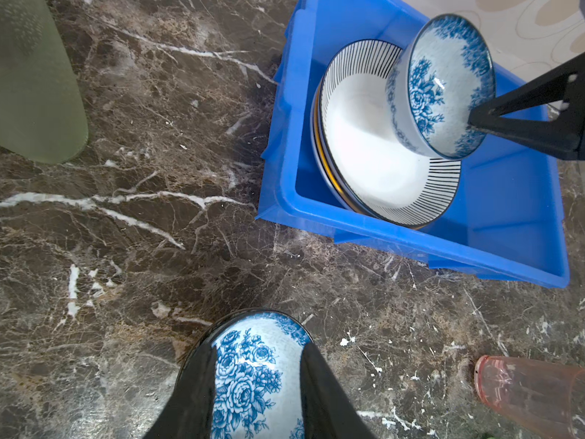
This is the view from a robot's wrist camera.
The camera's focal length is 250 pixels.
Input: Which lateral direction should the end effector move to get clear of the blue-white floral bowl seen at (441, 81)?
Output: left
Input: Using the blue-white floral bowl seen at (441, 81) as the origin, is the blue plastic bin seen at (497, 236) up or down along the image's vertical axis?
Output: down
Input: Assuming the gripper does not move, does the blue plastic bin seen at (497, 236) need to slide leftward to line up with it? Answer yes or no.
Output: yes
